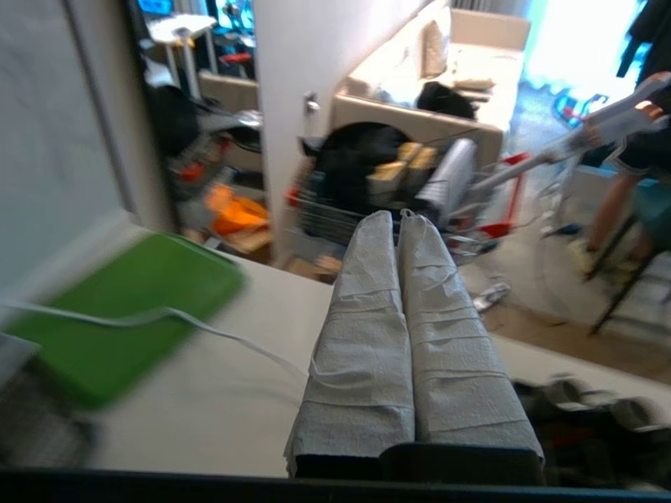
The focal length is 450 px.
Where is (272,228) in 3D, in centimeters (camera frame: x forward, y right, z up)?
(193.4, -26.9, 10.0)

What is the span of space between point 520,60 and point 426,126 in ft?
7.280

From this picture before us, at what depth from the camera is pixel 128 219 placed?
1125mm

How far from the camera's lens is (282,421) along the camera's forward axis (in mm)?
772

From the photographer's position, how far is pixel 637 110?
3.694 feet

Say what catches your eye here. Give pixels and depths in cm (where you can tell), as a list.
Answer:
- white cable [205, 327]
- green board [132, 307]: 92.5 cm

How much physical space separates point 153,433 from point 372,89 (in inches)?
79.41

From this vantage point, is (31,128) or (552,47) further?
(552,47)

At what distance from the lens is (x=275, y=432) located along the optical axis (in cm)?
75.7

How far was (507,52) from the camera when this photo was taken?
3854 millimetres

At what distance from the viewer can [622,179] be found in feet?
7.169

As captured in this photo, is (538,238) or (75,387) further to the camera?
(538,238)

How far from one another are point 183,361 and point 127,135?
0.552m

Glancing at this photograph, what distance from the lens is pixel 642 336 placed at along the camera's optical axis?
207.7cm

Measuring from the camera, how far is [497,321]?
2134mm

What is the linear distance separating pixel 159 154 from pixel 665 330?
2337mm

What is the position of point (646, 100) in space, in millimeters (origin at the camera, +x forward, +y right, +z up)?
(1111, 790, 383)

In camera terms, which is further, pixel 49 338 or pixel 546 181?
pixel 546 181
